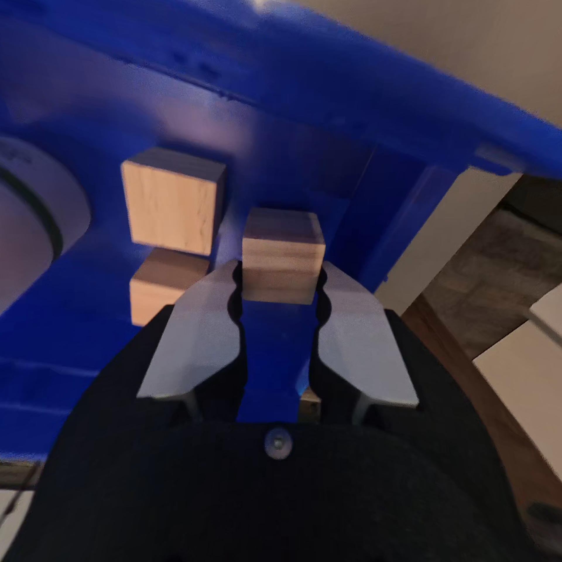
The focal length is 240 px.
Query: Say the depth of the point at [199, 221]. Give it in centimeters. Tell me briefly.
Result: The distance from the camera to the point at [199, 221] is 11.6 centimeters.
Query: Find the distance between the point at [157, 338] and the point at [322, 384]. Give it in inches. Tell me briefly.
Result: Measured point to point, the point at [157, 338] and the point at [322, 384] are 2.2 inches apart.
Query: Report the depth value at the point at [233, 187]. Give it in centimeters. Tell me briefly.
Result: The distance between the lens and the point at [233, 187] is 14.3 centimeters.
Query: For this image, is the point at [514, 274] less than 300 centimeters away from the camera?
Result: yes
